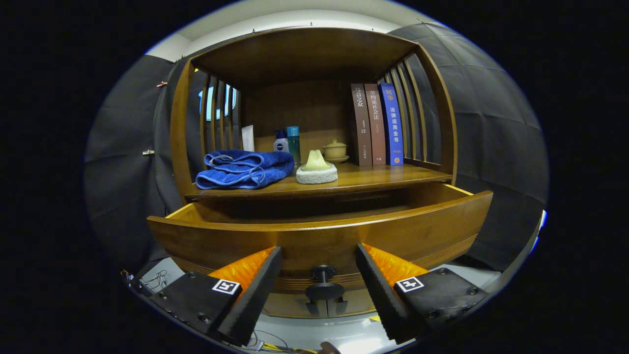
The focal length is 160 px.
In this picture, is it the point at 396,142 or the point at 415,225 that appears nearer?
the point at 415,225

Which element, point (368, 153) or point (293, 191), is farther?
point (368, 153)

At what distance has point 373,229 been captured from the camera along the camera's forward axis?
0.14m

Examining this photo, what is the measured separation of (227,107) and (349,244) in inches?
21.08

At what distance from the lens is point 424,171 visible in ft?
0.95

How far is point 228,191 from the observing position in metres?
0.25

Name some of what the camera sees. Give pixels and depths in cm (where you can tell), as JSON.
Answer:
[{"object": "wooden countertop", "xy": [393, 176], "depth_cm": 27.6}, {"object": "dark round knob", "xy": [324, 287]}, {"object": "curved brown wooden drawer", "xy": [319, 236], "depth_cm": 13.7}]

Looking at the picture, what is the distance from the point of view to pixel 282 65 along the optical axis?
0.34 metres

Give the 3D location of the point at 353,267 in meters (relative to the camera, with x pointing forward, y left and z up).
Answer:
(0.147, -0.037, -0.101)

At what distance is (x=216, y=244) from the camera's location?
139mm

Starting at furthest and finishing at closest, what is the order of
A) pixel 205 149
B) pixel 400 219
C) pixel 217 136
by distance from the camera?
pixel 217 136 → pixel 205 149 → pixel 400 219

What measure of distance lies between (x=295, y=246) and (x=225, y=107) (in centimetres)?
50.6

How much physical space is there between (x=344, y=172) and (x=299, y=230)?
23.9cm

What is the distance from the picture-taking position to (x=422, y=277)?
61 mm

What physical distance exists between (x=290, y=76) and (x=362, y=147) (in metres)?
0.38

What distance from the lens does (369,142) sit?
39.9cm

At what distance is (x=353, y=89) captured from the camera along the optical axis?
360mm

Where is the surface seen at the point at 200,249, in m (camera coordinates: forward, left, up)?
(0.141, 0.144, -0.091)
